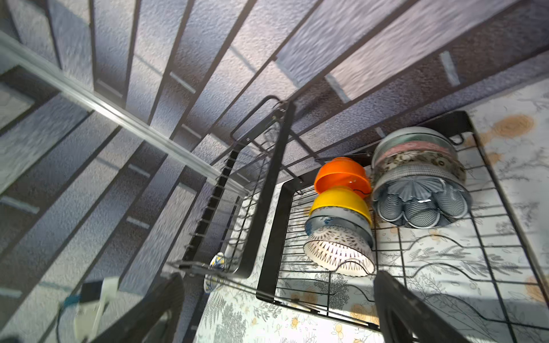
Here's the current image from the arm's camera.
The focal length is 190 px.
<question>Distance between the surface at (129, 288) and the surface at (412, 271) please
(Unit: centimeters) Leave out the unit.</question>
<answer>76.0</answer>
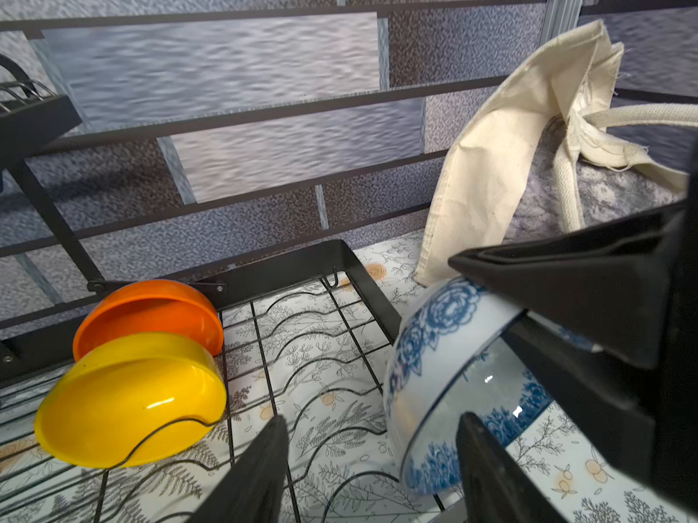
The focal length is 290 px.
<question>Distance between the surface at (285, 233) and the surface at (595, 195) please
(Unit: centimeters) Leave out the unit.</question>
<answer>38.4</answer>
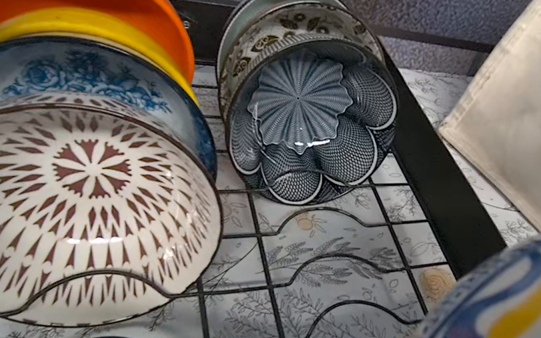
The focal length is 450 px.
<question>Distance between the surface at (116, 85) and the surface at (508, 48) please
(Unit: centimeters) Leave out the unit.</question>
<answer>30.8</answer>
